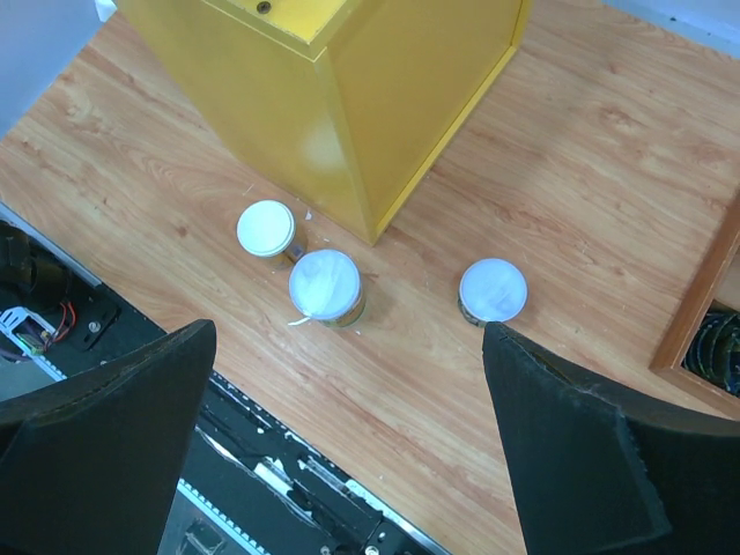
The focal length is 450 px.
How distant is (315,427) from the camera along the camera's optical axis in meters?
0.522

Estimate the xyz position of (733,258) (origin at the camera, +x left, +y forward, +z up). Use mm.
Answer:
(-425, 515, 19)

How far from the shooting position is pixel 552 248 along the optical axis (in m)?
0.544

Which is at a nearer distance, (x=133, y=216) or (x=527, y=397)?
(x=527, y=397)

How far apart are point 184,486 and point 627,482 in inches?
22.10

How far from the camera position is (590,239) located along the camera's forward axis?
21.29 inches

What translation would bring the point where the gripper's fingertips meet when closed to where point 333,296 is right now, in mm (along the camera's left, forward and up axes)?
(28, 320, -3)

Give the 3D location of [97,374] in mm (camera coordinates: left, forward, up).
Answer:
(61, 100, -22)

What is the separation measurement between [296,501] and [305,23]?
472mm

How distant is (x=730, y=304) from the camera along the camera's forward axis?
0.502m

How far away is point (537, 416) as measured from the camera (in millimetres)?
100

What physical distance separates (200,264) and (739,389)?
0.609 meters

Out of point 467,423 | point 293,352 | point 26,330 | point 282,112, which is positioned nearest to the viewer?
point 282,112

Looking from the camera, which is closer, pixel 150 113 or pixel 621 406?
pixel 621 406

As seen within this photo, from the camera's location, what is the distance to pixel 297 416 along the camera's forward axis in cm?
52.7

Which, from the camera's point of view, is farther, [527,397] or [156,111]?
[156,111]

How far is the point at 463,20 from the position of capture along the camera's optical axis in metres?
0.409

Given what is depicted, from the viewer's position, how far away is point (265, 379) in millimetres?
542

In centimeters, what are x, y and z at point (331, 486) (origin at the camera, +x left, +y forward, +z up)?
(4.0, 50.4, -23.8)

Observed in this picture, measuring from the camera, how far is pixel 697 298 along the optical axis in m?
0.480

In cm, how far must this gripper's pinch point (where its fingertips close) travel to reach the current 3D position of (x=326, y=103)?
18.6

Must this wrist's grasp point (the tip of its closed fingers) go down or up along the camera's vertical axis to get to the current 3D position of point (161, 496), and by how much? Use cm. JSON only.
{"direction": "down", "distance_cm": 3.7}

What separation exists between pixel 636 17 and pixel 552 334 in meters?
0.458

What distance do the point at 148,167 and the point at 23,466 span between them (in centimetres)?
64.8

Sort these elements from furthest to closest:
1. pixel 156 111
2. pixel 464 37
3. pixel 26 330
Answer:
pixel 156 111 → pixel 26 330 → pixel 464 37

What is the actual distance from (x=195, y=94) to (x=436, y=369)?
399 mm

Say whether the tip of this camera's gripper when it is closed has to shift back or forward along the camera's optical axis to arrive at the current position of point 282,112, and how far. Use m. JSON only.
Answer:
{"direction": "forward", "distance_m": 0.199}
